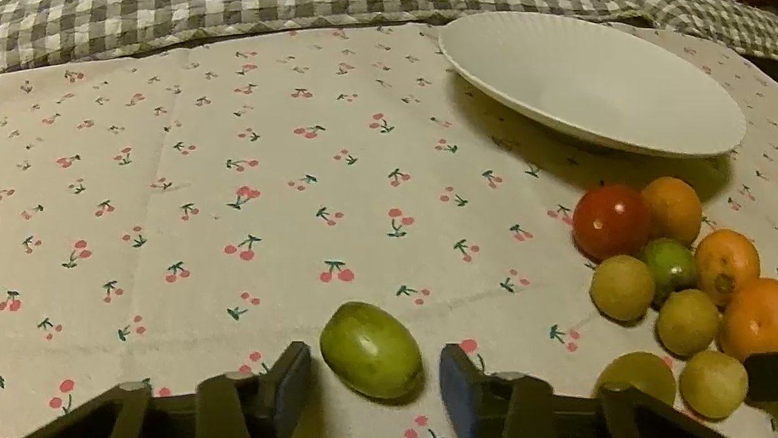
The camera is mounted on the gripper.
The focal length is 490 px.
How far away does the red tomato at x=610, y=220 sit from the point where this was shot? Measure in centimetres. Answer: 19.2
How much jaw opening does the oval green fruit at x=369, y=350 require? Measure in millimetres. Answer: 35
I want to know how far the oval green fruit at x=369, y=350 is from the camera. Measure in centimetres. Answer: 14.9
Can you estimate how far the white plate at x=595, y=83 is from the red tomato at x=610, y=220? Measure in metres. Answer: 0.187
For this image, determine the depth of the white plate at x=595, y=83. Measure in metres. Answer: 0.329
